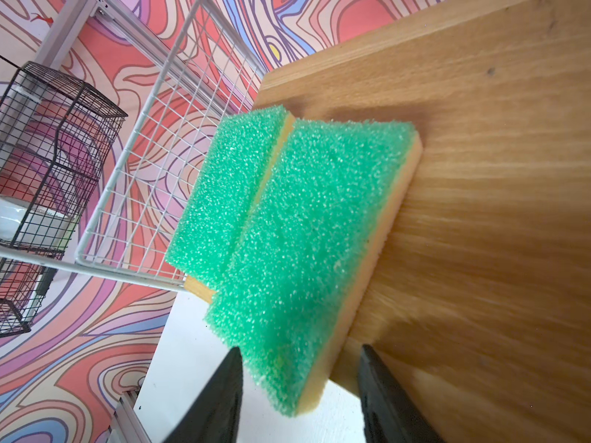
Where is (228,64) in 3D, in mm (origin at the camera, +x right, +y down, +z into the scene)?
(-150, -329, 555)

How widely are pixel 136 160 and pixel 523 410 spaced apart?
690mm

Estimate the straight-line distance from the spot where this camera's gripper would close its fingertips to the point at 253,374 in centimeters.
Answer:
1.6

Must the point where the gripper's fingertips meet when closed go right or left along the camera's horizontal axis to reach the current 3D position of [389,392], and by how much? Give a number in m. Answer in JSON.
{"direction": "right", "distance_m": 0.028}

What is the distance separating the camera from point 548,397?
6.8 centimetres

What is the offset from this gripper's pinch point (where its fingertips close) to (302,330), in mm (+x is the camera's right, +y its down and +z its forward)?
(4, -12, -2)

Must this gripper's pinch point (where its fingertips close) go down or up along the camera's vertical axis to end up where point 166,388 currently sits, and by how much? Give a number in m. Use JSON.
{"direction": "down", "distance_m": 0.283}

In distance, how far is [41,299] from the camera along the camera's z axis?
0.389 metres

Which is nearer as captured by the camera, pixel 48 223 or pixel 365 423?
pixel 365 423

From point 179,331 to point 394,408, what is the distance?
24.09 inches

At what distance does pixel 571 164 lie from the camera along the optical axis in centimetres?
8.1

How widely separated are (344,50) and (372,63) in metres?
0.032

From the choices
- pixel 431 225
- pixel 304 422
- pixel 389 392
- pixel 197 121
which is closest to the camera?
pixel 389 392

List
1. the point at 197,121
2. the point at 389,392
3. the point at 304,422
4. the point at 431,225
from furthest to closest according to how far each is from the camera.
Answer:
the point at 197,121 > the point at 304,422 > the point at 431,225 > the point at 389,392

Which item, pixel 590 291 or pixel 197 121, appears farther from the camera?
pixel 197 121

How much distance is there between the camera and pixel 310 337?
0.090 m

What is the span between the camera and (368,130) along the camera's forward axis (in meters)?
0.105

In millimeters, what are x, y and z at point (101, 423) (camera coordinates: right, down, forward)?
(-462, 452, 589)

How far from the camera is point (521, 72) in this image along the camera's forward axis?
98 millimetres

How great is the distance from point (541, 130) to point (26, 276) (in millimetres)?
707

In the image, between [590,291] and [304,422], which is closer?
[590,291]

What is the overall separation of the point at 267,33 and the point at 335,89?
15.16 inches

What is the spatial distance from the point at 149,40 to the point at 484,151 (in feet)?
2.261

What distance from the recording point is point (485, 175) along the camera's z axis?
3.66 inches

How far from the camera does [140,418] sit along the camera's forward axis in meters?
0.544

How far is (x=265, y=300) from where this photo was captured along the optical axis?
0.106 metres

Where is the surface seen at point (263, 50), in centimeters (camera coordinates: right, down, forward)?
(-6.3, -31.6, 48.8)
